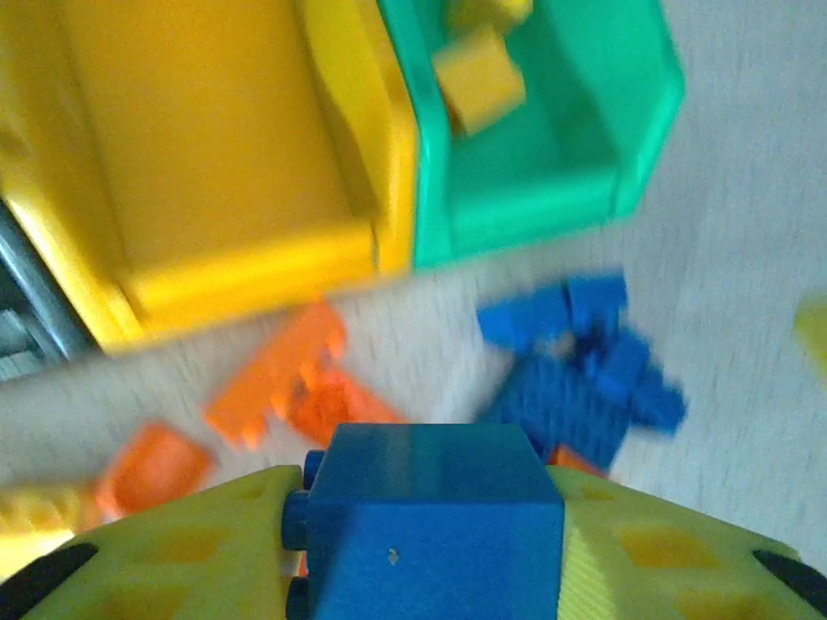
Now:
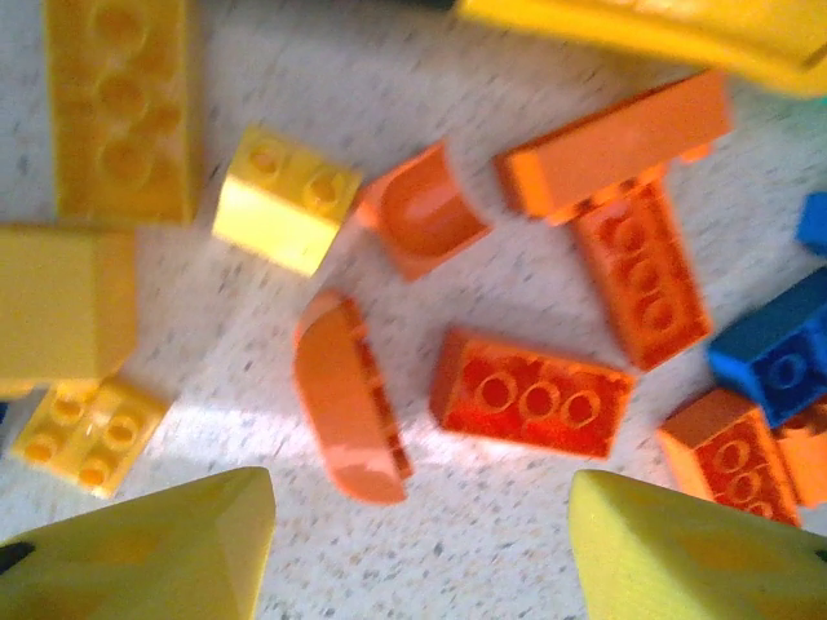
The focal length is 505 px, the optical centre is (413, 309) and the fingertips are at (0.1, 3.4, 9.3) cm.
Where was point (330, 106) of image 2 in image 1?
[65, 433]
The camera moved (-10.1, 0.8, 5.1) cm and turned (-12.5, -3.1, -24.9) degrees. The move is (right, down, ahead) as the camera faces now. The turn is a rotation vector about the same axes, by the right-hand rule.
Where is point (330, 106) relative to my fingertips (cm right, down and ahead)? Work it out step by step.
In image 1: (65, 433)
Lens distortion: small
With the camera's turn undone = (65, 433) rotated by (12.5, 3.1, 24.9) degrees = (107, 176)
Parallax in x = 107 - 330 = -223 px
Pixels from centre = 107 - 413 = -306 px
Depth = (focal length · move right - pixels from centre · move ahead) / parallax = (505 · (-10.1) - (-306) · 5.1) / (-223) = (-5100.5 - (-1560.6)) / (-223) = -3539.9 / (-223) = 15.9 cm
Right of the camera = (x - centre x) · depth / focal length = (330 - 413) · 15.9 / 505 = -2.6 cm
Down from the camera = (y - centre y) · depth / focal length = (106 - 309) · 15.9 / 505 = -6.4 cm
Offset = (right, down, depth) - fingertips = (-2.6, -6.4, 15.9) - (0.1, 3.4, 9.3) = (-2.7, -9.8, 6.6) cm
Between the fingers? no
